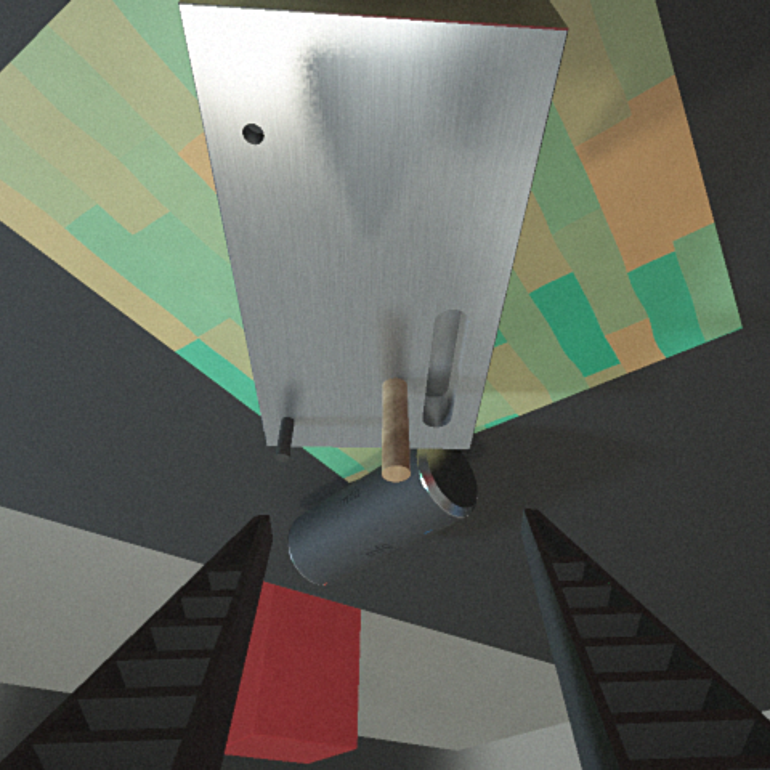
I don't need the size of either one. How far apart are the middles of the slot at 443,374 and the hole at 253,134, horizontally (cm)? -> 12.7
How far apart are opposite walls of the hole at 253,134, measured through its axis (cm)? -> 0.7
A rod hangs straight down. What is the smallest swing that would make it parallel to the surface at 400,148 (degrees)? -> 90
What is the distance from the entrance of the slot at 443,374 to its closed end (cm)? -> 2.0
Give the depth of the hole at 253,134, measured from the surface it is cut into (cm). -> 0.9
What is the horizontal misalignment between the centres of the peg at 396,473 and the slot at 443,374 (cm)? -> 2.3
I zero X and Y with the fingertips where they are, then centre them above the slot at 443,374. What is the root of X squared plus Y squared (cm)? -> 6.0
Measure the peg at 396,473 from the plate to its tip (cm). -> 4.8
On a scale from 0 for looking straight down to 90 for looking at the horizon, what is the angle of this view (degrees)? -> 47
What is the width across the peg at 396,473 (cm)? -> 1.2
